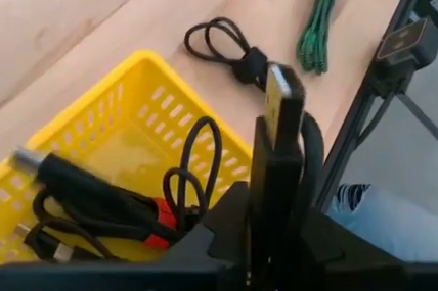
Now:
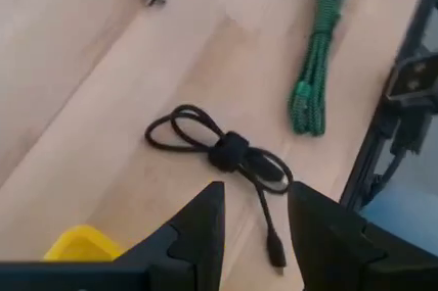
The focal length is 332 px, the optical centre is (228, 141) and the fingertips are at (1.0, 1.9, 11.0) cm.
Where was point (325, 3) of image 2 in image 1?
out of view
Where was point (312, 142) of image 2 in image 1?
[317, 80]
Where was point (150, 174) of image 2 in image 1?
[184, 74]
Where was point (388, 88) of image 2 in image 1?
[378, 52]
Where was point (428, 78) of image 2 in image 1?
[411, 38]
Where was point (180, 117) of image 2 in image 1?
[215, 28]
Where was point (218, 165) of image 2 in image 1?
[240, 78]
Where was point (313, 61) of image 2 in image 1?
[318, 16]
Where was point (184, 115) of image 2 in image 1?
[219, 27]
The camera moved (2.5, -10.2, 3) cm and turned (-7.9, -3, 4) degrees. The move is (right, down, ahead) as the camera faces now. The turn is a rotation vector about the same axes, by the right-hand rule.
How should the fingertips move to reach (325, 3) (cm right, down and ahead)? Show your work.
Same point in image 1: out of view, so can't triangulate
Depth ≈ 26.8 cm
Right of the camera = (x - centre x) * depth / focal length = (325 - 228) * 26.8 / 332 = 7.8 cm
Down from the camera = (y - centre y) * depth / focal length = (3 - 141) * 26.8 / 332 = -11.1 cm
Offset = (right, down, depth) - fingertips = (7.8, -11.1, 26.8) - (1.0, 1.9, 11.0) = (6.8, -13.0, 15.8) cm
If I closed now, would that point be between the fingertips? no
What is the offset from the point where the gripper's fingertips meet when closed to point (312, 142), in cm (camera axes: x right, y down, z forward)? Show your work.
Same point in image 1: (317, 80)
Lens distortion: small
Corrected for the turn = (317, 80) rotated by (7.9, 3, -4) degrees = (333, 23)
Shift in y = 23 - 142 = -119 px
Pixels from centre = 23 - 141 = -118 px
Depth = (focal length * move down - pixels from centre * move ahead) / shift = (332 * (-10.2) - (-118) * 3) / (-119) = (-3386.4 - (-354)) / (-119) = -3032.4 / (-119) = 25.5 cm
Right of the camera = (x - centre x) * depth / focal length = (312 - 228) * 25.5 / 332 = 6.5 cm
Down from the camera = (y - centre y) * depth / focal length = (142 - 141) * 25.5 / 332 = 0.1 cm
Offset = (right, down, depth) - fingertips = (6.5, 0.1, 25.5) - (1.0, 1.9, 11.0) = (5.5, -1.8, 14.5) cm
If I closed now, would that point be between the fingertips? no
